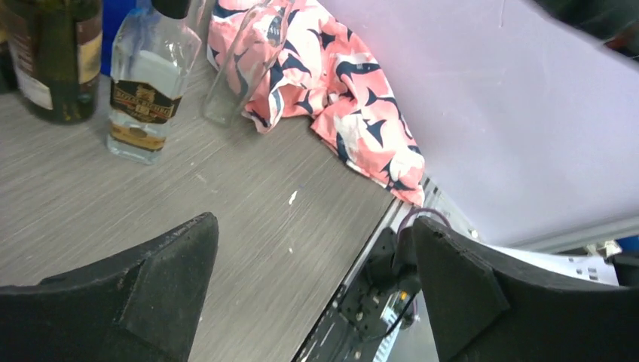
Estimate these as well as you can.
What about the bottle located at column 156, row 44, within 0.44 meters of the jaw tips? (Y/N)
Y.
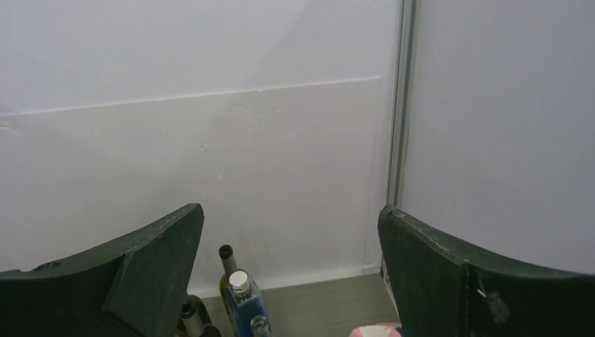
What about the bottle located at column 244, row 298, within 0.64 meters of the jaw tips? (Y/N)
Y.
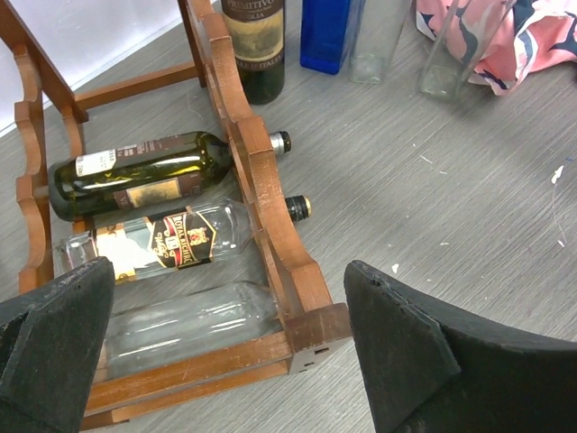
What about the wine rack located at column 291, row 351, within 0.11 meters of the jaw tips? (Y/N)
Y.
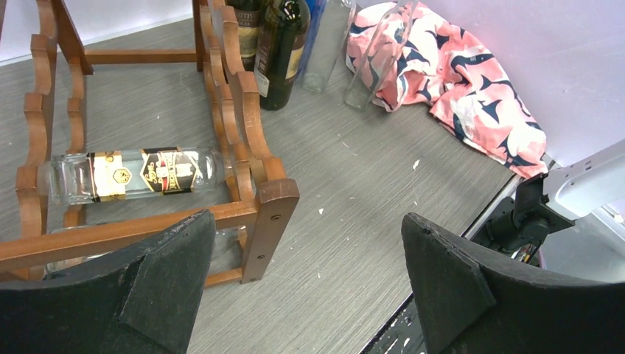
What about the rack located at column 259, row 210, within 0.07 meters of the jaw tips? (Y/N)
N.
